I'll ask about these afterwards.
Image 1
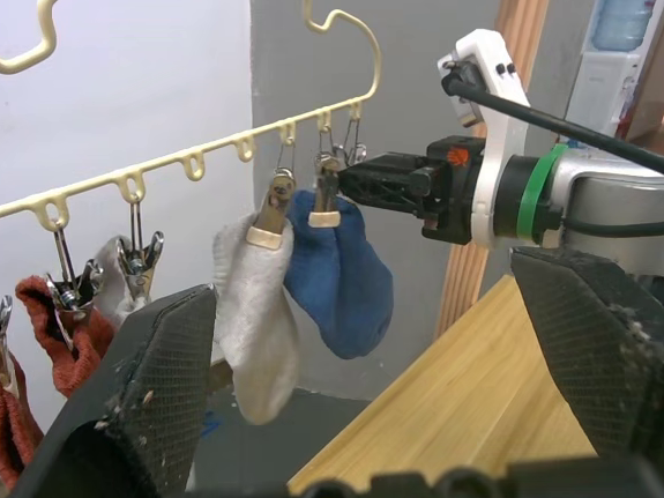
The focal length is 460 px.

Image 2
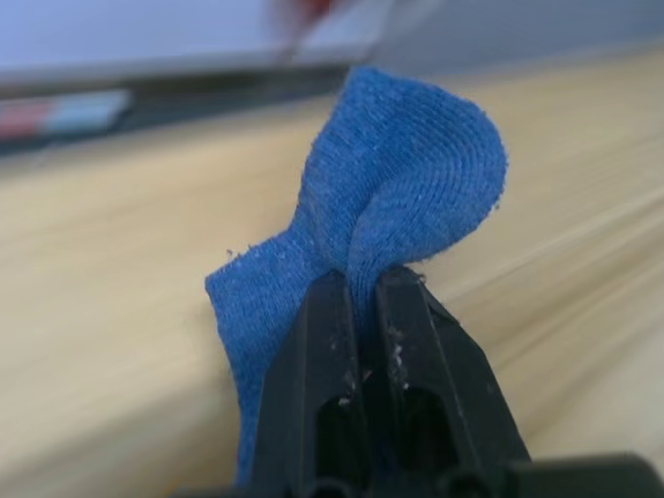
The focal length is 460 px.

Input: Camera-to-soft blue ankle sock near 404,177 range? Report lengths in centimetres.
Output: Close to 9.5 cm.
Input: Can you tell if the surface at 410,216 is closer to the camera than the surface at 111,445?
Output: yes
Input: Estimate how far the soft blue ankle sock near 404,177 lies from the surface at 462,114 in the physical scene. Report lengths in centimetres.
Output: roughly 1.6 cm
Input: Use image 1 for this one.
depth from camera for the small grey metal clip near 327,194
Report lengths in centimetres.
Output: Approximately 26.8 cm.
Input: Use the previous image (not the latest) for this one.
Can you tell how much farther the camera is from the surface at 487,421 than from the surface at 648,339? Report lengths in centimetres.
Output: 31.3 cm.
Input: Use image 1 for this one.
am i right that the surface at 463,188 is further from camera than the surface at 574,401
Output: yes
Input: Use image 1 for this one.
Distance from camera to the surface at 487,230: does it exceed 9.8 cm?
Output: yes
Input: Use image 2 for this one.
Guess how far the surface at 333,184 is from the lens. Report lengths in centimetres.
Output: It's 10.1 cm away.
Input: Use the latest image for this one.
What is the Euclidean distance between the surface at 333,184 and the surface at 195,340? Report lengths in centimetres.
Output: Approximately 6.3 cm.
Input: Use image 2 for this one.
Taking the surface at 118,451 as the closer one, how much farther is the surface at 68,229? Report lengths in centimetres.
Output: 2.2 cm, approximately.
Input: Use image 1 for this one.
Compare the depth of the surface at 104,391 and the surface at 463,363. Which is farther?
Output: The surface at 463,363.
